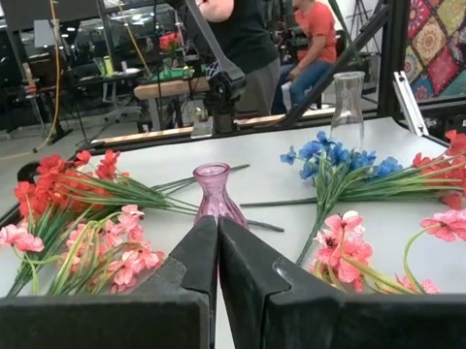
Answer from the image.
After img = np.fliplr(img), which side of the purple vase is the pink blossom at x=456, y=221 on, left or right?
left

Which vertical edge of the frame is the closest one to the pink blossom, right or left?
right

